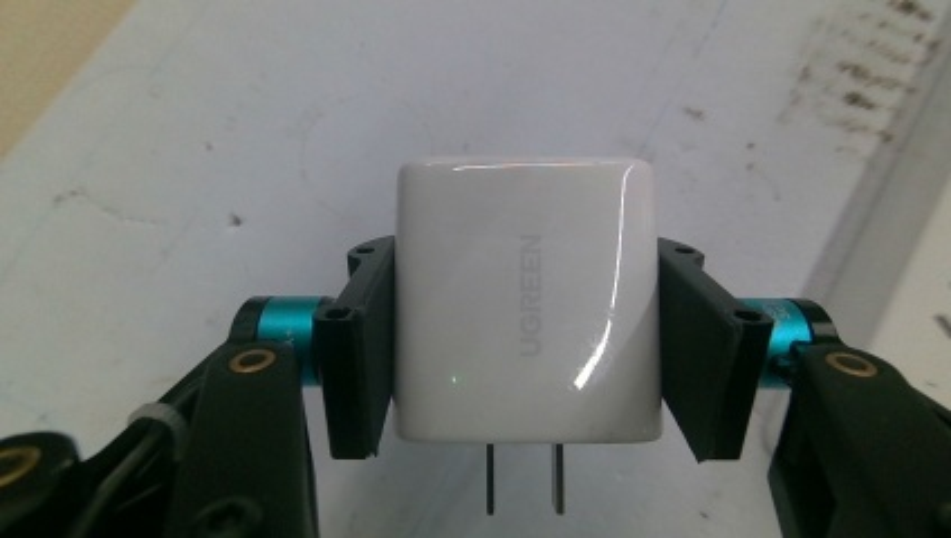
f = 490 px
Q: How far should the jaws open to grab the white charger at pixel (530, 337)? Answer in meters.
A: 0.050
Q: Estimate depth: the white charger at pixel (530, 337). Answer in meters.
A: 0.092
